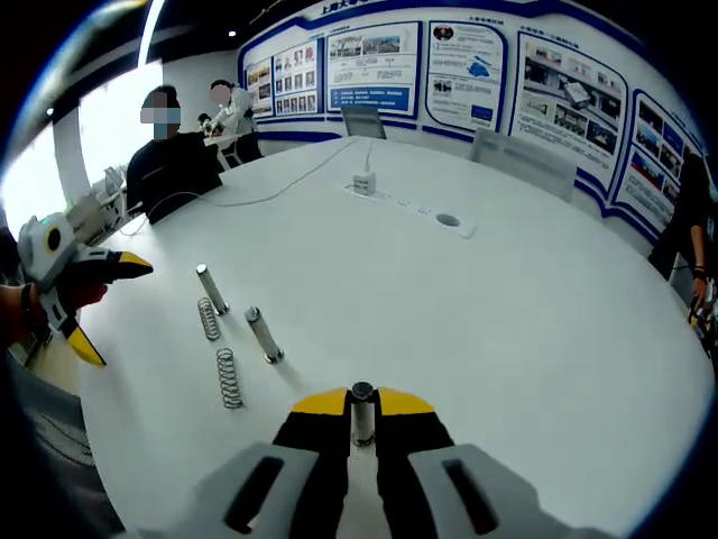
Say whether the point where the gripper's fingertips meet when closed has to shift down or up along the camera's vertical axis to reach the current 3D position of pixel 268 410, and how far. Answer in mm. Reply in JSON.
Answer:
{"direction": "down", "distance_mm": 38}

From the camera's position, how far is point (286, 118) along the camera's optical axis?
2760mm

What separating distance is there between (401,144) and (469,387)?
0.968 metres

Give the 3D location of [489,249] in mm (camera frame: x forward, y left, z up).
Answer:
(309, -184, 40)

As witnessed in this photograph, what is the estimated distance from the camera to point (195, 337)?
188 mm

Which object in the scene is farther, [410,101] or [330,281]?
[410,101]

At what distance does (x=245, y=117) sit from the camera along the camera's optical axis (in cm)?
169.8

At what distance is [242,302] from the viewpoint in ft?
0.739

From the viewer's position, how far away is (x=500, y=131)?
1.385m

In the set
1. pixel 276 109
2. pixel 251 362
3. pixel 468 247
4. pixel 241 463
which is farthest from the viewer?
pixel 276 109

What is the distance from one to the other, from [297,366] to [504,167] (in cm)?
92.8

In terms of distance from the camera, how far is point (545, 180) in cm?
62.0

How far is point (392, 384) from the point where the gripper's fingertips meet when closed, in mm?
51

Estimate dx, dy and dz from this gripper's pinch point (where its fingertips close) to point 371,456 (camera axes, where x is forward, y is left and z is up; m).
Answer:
(0.001, -0.002, -0.059)

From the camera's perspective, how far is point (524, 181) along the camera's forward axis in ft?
2.206

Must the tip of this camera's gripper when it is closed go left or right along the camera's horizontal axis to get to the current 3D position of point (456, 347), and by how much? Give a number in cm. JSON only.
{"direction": "right", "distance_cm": 7.8}

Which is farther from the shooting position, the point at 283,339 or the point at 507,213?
the point at 507,213

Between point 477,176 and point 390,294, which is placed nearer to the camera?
point 390,294

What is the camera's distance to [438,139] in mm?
1787

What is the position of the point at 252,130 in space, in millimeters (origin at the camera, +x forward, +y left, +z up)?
(1824, 1094, 1451)

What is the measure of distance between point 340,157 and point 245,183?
0.300 metres

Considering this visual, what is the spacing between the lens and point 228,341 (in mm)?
189

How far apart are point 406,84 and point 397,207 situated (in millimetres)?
2076

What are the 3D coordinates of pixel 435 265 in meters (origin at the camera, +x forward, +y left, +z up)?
(0.277, -0.088, 0.014)

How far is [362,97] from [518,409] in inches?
105.71

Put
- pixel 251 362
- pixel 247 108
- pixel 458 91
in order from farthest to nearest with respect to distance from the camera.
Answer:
pixel 247 108, pixel 458 91, pixel 251 362

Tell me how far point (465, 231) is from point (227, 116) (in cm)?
249.2
